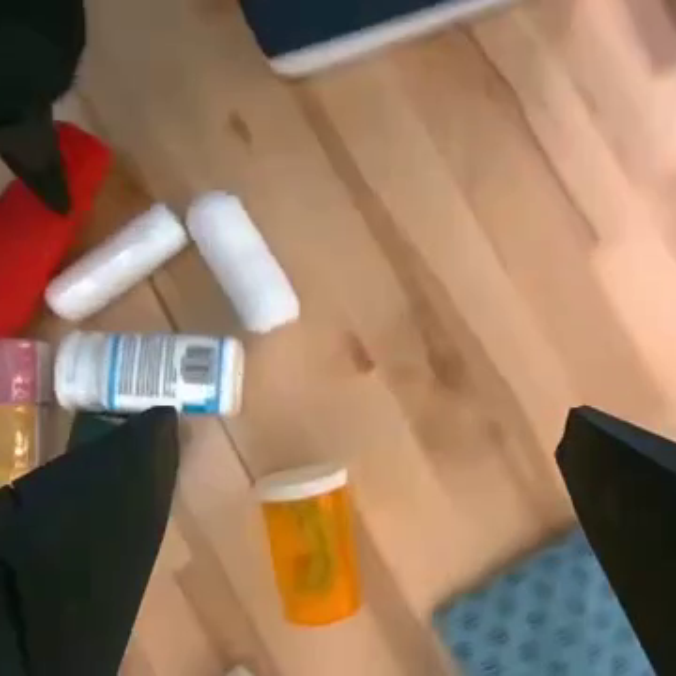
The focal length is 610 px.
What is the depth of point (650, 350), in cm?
33.7
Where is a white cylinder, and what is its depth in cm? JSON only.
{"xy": [115, 265], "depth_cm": 31.8}
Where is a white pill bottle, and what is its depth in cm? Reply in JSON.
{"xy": [124, 372], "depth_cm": 28.5}
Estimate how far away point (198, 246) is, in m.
0.349
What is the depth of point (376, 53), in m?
0.356
